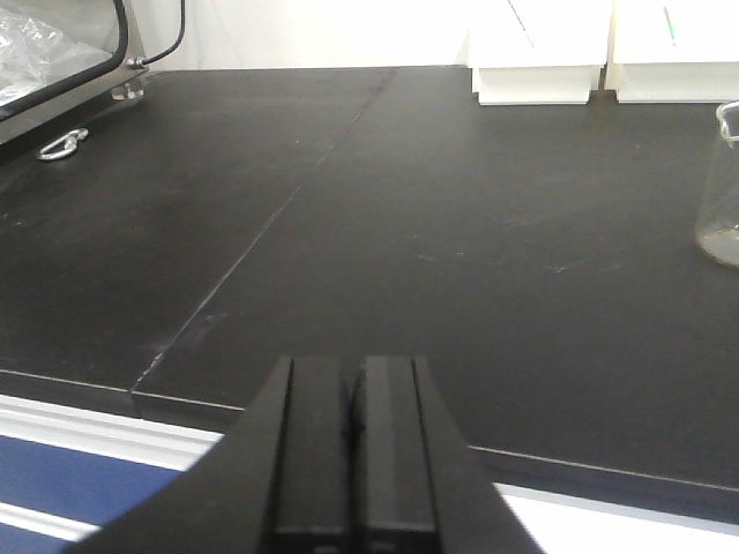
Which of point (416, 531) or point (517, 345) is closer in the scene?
point (416, 531)

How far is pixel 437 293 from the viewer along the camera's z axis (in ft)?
1.285

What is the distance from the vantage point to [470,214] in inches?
19.10

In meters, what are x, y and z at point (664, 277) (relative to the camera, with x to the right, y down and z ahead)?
(0.203, 0.018, 0.380)

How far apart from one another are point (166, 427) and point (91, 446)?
0.334 ft

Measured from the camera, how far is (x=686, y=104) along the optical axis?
2.159 ft

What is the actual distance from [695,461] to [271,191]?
423 millimetres

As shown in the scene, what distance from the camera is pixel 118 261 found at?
483 millimetres

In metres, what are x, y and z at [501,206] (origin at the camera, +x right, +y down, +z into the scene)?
(0.125, -0.038, 0.492)

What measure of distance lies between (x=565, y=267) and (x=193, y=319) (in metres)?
0.264

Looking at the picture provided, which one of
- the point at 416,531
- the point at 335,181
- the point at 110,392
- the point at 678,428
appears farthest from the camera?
the point at 335,181

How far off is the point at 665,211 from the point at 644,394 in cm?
21.1

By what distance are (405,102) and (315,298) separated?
1.532ft

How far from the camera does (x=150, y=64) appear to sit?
1073 millimetres

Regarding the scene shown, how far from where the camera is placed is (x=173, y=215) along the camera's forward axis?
549 millimetres

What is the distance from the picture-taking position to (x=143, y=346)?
37.9 cm

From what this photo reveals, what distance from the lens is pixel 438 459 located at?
82 millimetres

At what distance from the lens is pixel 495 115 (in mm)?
694

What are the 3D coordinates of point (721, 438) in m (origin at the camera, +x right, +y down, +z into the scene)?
(0.172, 0.089, 0.272)

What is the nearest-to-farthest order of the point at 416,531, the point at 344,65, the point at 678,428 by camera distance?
the point at 416,531, the point at 678,428, the point at 344,65

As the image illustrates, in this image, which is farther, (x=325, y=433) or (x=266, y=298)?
(x=266, y=298)

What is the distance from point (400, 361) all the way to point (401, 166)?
0.496 meters

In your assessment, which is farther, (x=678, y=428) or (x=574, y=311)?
(x=574, y=311)
